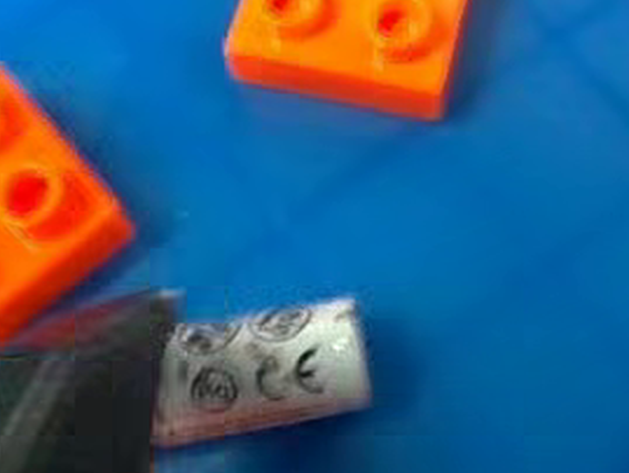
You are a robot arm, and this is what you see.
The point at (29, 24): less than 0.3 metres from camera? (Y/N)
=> Y
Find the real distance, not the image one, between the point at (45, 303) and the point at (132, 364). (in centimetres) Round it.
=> The distance is about 5 centimetres.
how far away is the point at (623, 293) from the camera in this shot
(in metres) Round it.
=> It's about 0.13 metres away.
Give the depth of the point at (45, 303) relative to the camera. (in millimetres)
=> 130 millimetres from the camera.
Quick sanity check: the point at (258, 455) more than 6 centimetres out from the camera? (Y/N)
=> Y
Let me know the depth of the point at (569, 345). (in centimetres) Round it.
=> I'd say 12 centimetres.
